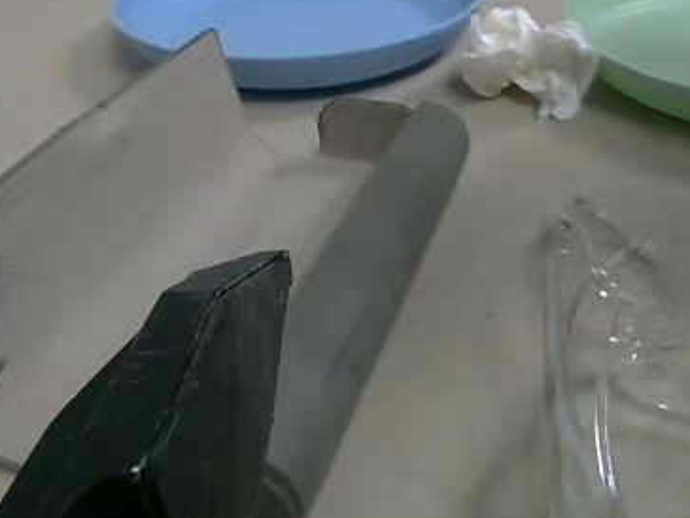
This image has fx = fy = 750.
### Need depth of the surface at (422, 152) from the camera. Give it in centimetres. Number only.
24.7

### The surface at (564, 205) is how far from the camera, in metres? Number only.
0.259

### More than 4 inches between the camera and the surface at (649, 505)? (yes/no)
Yes

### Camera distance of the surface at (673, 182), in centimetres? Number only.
26.3

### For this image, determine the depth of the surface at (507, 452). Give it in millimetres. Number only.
184

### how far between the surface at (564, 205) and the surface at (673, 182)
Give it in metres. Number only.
0.045

